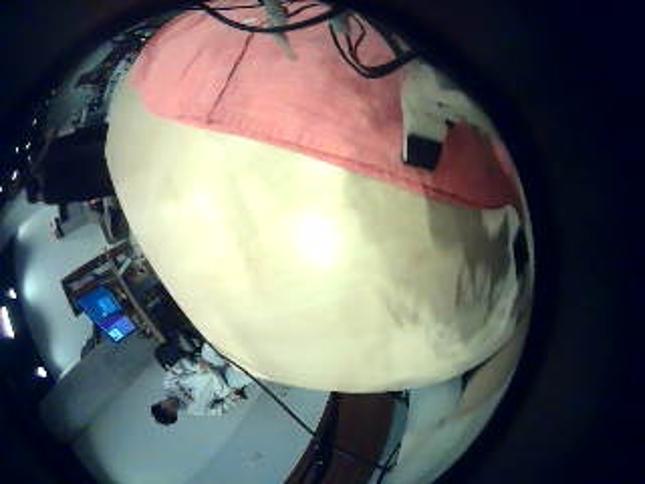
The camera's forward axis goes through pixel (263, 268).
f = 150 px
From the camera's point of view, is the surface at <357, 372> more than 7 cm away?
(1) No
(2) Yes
(2)
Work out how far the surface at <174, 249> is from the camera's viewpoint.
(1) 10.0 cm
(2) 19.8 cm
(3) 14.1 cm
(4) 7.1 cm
(2)
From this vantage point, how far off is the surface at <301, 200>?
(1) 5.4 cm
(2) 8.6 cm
(2)
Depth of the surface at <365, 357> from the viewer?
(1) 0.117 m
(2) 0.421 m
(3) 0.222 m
(1)
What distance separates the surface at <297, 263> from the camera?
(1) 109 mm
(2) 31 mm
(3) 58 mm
(1)
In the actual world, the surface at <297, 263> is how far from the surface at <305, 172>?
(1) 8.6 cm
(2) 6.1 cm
(2)
